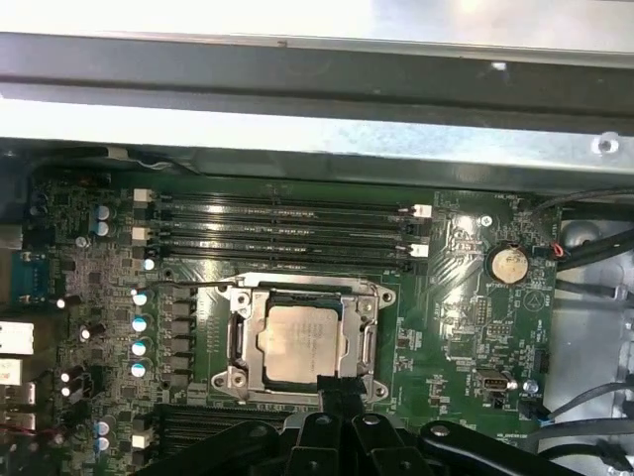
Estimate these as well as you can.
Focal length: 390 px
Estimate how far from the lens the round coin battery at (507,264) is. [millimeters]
219 millimeters.
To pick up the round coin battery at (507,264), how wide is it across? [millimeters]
24 millimeters.
